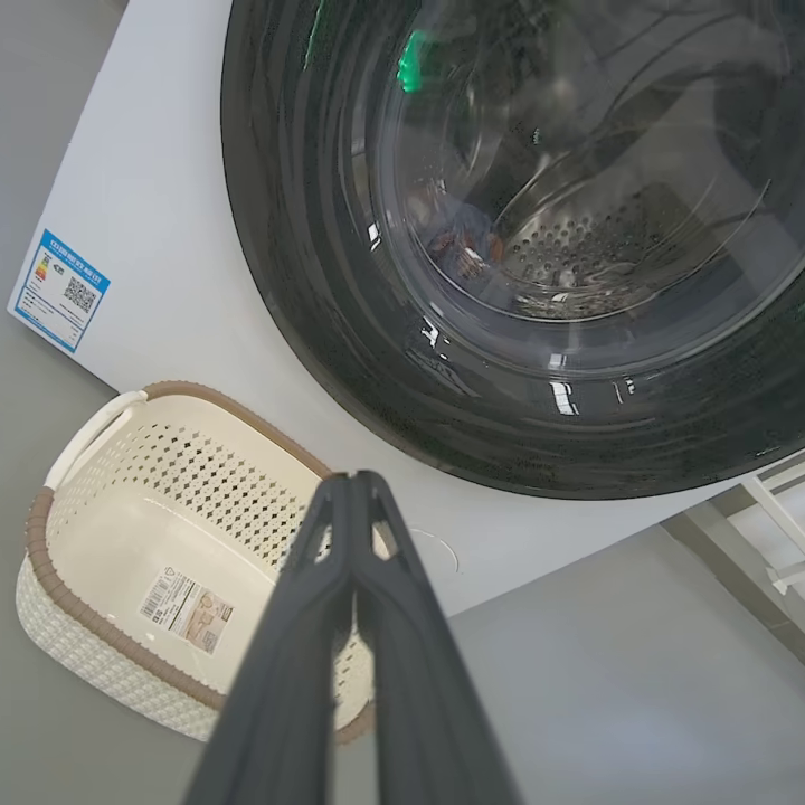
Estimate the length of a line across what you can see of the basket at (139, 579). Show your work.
Physical size ~ 23.0 cm
Edges: (91, 685), (223, 394)
Size in pixels = sqrt((223 - 91)**2 + (685 - 394)**2) = 320 px
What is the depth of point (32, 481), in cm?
46.8
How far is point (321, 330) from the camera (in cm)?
41.0
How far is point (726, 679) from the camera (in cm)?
114.7
